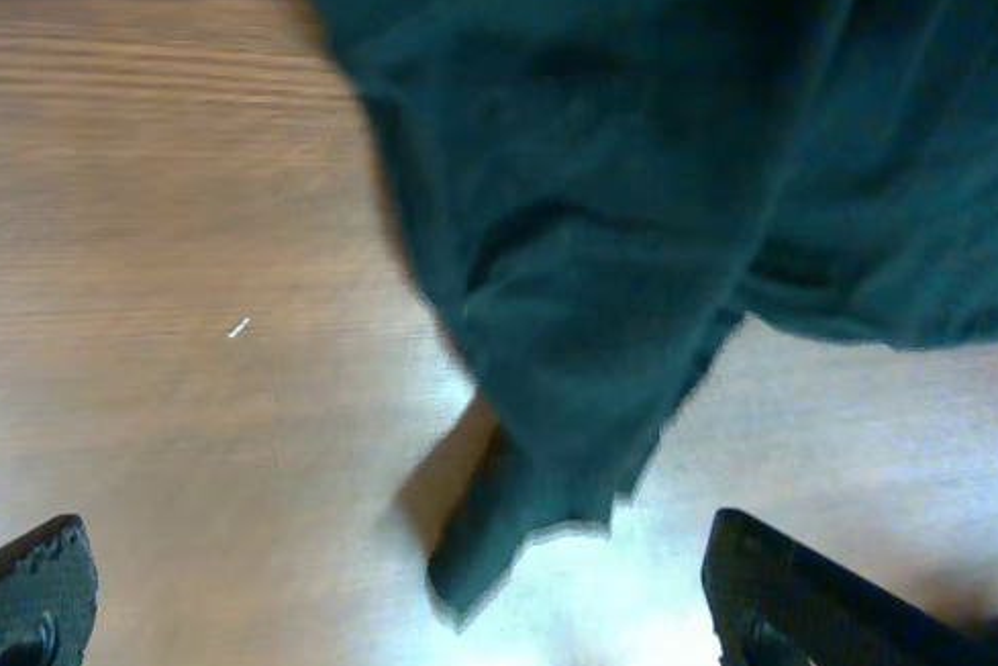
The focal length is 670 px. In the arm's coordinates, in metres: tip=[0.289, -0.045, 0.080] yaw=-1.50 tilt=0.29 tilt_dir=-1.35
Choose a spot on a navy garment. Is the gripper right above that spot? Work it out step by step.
Navy garment: pixel (713, 131)
Going straight down, the gripper lands at: (302, 306)
Offset right in the image ≈ 0.119 m
Offset up in the image ≈ 0.042 m
Image right, in the arm's axes = (cos(yaw), sin(yaw)) = (cos(-1.50), sin(-1.50)) = (0.071, -0.997)
Image up, in the arm's axes = (-sin(yaw), cos(yaw)) = (0.997, 0.071)
Move = offset right × image right + offset up × image up = 0.119 × (0.071, -0.997) + 0.042 × (0.997, 0.071) = (0.050, -0.116) m
Goal = tip + move = (0.289, -0.045) + (0.050, -0.116) = (0.339, -0.161) m
Length of the move = √(0.050² + (-0.116)²) = 0.126 m
Lined up (within 0.02 m)? 0.126 ≥ 0.02, so no
